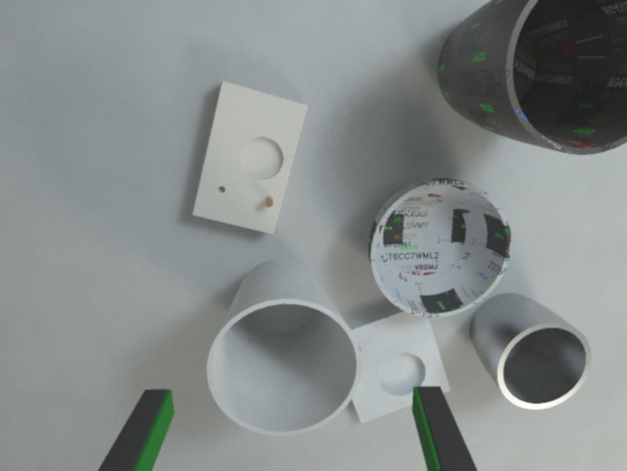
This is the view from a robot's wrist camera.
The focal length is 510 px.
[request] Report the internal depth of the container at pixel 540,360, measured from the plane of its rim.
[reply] about 2.3 in
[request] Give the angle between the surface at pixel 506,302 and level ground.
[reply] about 84°
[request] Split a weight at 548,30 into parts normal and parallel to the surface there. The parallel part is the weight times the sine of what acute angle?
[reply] about 83°
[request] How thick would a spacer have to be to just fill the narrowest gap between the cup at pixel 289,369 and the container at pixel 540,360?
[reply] about 4.5 in
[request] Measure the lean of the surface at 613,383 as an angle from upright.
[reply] about 90°
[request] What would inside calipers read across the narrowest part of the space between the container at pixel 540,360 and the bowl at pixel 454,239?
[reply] about 1.1 in
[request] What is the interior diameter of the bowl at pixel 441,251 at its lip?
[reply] about 3.6 in
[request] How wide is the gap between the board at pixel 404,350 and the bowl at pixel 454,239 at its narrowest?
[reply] about 0.5 in
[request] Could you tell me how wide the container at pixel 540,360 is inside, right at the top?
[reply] about 2.4 in
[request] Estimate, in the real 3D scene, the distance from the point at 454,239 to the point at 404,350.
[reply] about 3.8 in
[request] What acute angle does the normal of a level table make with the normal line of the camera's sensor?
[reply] about 18°
